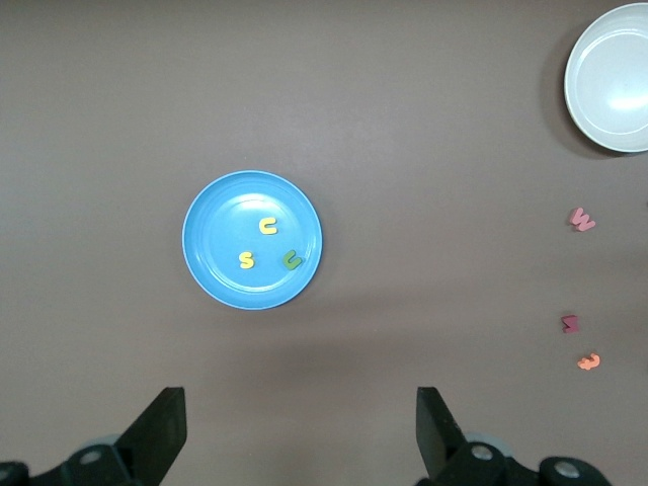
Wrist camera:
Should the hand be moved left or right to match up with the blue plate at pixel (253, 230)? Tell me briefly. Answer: To grasp the blue plate at pixel (253, 230), the jaws have to slide left.
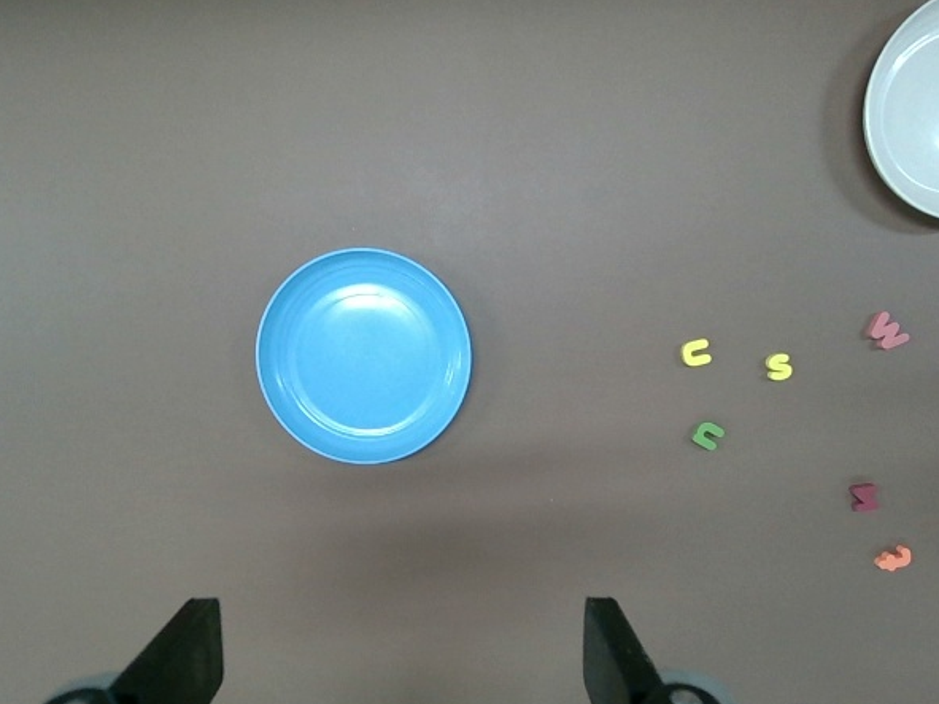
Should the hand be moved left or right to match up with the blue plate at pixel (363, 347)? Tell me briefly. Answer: To grasp the blue plate at pixel (363, 347), the jaws have to slide left.
